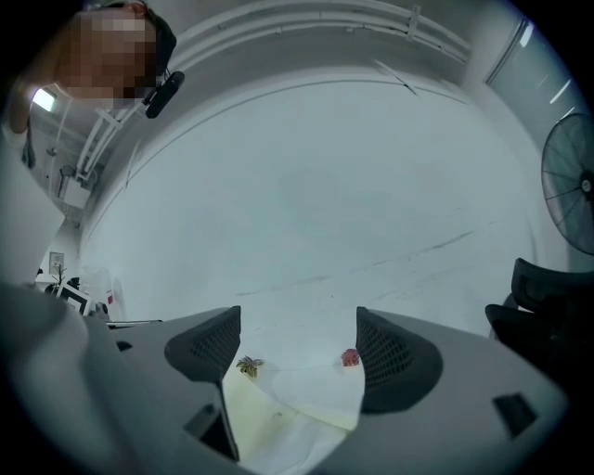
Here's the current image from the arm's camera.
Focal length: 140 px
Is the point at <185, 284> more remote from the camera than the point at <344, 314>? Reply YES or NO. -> YES
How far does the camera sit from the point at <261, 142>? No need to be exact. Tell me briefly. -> Maybe 0.55m.
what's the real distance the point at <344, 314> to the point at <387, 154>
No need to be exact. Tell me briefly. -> Around 0.62m.
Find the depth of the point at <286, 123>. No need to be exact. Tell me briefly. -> Maybe 0.55m.
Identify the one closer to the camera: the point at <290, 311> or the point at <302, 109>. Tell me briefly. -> The point at <290, 311>, by the look of it.
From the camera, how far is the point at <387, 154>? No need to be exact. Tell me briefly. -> 0.46m from the camera.
